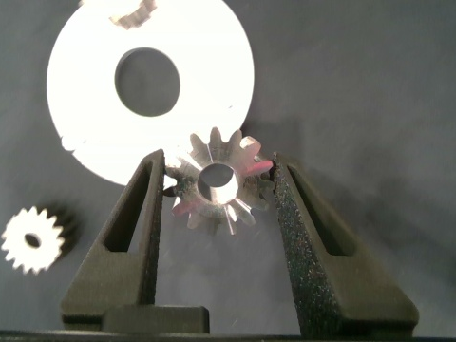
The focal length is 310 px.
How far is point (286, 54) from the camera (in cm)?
19.9
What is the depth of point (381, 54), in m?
0.194
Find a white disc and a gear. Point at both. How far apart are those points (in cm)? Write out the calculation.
White disc: at (193, 29), depth: about 19.4 cm
Gear: at (32, 245), depth: about 20.6 cm
Offset across the image: about 17.6 cm
Depth offset = 20.6 - 19.4 = 1.2 cm
Total distance = sqrt(offset across the image^2 + depth offset^2) = sqrt(17.6^2 + 1.2^2) = 17.6 cm
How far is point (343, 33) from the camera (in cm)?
19.5
